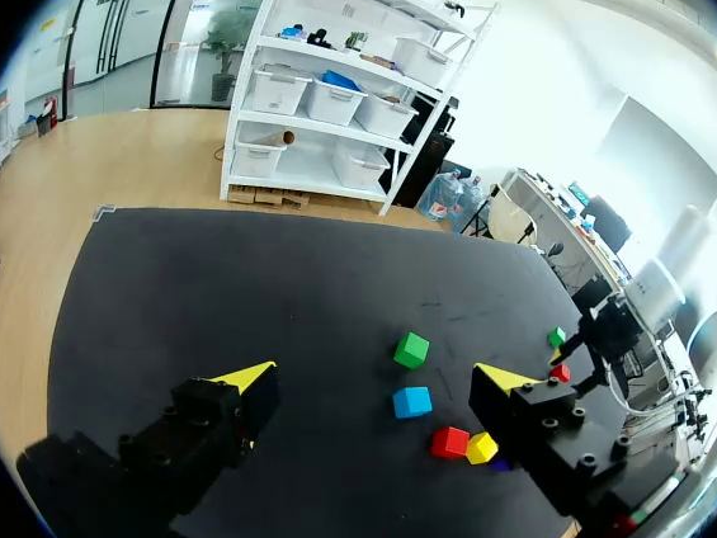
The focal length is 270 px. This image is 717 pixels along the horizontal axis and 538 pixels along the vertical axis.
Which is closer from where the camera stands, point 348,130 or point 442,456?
point 442,456

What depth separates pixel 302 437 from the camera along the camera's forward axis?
217mm

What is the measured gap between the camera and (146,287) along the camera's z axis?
24.2 centimetres

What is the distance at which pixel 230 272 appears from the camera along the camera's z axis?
1.016ft

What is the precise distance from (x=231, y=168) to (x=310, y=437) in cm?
152.4

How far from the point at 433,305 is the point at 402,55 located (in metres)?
1.46

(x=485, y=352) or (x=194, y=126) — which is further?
(x=194, y=126)

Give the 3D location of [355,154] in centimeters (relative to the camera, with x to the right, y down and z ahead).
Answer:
(-2.4, -76.1, 165.9)

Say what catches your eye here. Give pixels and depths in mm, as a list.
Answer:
- green cube (411, 350): 300 mm

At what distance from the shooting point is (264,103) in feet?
3.60

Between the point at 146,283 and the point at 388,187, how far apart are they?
1.79 metres

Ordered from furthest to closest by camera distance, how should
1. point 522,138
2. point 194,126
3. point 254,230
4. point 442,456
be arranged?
point 522,138, point 194,126, point 254,230, point 442,456

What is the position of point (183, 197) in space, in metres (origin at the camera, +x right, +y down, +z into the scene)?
(-1.057, -0.426, 1.315)

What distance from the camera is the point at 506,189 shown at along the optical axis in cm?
252.9

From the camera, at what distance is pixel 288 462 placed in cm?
19.5

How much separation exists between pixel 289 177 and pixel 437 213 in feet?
4.02

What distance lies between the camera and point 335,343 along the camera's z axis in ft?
1.00

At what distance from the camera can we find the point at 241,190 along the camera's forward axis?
1471mm
